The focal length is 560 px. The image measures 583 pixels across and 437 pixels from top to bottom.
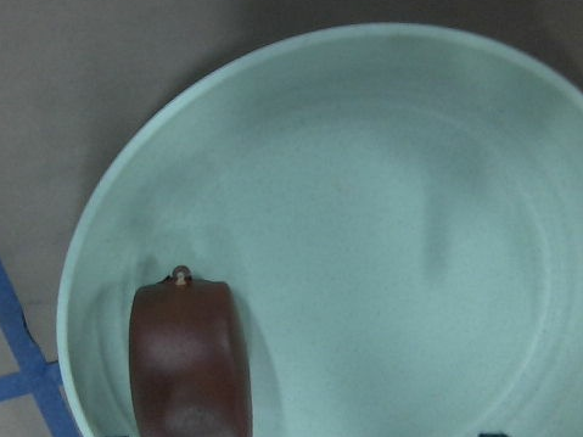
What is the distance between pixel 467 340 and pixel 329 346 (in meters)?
0.05

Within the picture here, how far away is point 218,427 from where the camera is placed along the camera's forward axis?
0.17 meters

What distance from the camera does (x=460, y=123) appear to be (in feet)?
0.62

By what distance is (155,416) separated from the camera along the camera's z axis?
16.7cm

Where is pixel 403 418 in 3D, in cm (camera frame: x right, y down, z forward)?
(4.5, 8.0, 22.4)

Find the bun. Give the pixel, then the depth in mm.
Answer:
(189,374), 166 mm

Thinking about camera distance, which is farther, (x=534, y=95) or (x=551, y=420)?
(x=551, y=420)

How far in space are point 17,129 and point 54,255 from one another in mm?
44

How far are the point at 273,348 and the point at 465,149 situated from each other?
0.10m

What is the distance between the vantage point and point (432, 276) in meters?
0.21

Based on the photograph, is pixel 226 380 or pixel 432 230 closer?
pixel 226 380

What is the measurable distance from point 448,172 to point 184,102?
0.09 metres

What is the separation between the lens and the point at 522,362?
0.725ft

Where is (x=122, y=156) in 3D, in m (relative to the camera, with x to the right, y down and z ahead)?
(-0.047, -0.017, 0.156)

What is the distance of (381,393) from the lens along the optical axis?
0.22 m

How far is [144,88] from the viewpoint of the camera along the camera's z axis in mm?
178

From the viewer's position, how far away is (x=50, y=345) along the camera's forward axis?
0.20 meters
